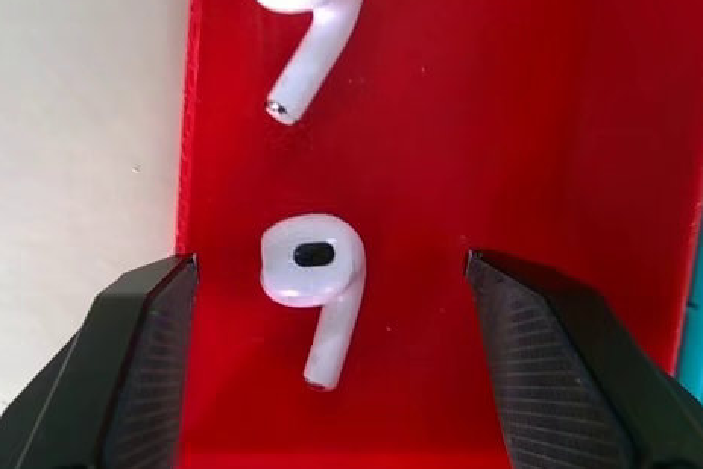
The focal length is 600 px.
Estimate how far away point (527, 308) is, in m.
0.078
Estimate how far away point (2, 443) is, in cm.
6.3
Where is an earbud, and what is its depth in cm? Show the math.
Location: (315, 257)
Opposite edges: (278, 302), (360, 302)
Span in the image = 360 - 278 = 82 px
Real span ≈ 1.6 cm
Distance = focal length · real span / span in the image = 600 · 1.6 / 82 = 11.7 cm
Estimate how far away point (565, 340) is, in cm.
6.8
